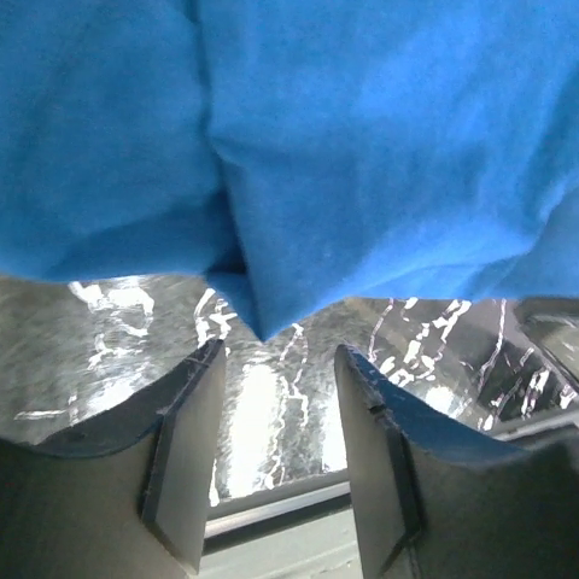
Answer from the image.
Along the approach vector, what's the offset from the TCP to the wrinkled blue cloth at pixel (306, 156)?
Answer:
About 2.4 inches.
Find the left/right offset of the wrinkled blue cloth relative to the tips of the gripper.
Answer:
Right 0.3 inches.
